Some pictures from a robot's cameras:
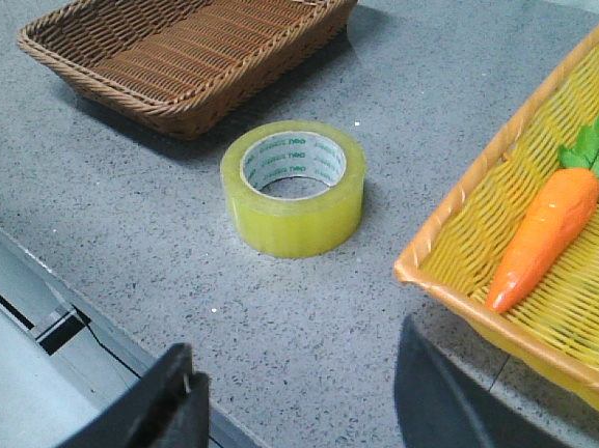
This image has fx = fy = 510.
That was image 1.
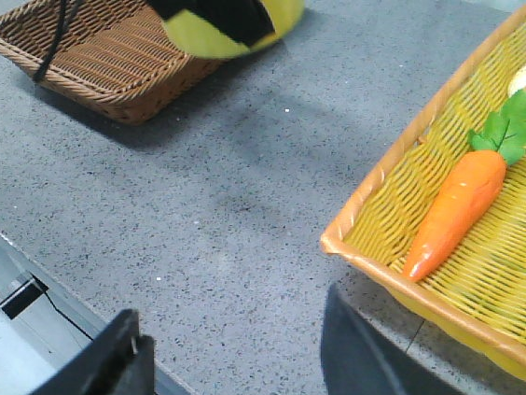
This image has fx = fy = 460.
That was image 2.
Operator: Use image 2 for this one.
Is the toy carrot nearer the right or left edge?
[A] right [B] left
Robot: [A]
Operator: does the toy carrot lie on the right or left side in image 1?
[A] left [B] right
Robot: [B]
